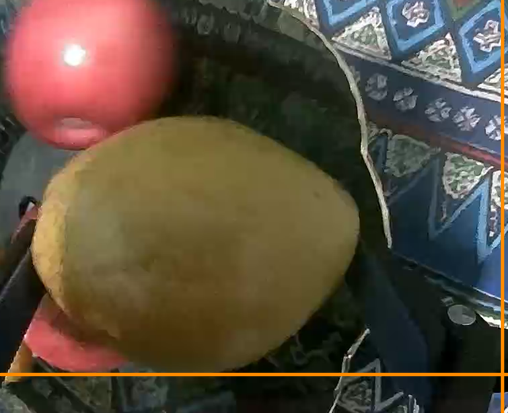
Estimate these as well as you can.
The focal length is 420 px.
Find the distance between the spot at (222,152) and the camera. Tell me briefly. Approximately 10.1 centimetres.
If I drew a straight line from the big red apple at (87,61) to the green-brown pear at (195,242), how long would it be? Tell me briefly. 8.0 centimetres or so.
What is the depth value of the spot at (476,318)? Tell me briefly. The depth is 7.9 centimetres.
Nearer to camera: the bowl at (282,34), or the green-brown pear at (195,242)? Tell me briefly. The green-brown pear is nearer.
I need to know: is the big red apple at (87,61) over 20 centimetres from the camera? no
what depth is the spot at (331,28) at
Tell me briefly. Approximately 17.3 centimetres.
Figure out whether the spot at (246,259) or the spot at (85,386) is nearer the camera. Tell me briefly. The spot at (246,259).
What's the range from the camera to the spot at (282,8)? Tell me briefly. It's 13.1 centimetres away.
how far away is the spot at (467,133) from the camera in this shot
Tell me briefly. 15.1 centimetres or so.
